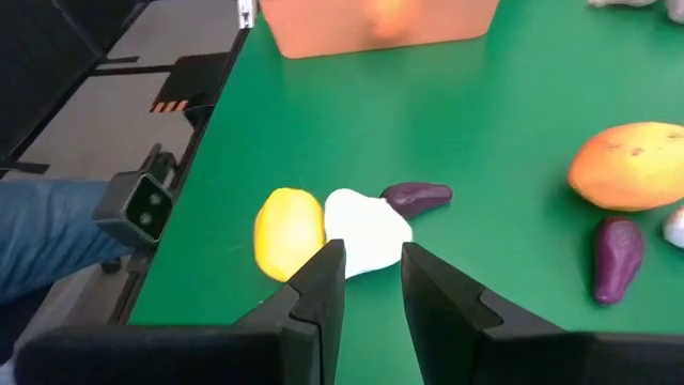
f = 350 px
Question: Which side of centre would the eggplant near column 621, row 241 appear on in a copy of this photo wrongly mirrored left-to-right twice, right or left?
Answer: right

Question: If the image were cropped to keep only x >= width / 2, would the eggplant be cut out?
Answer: no

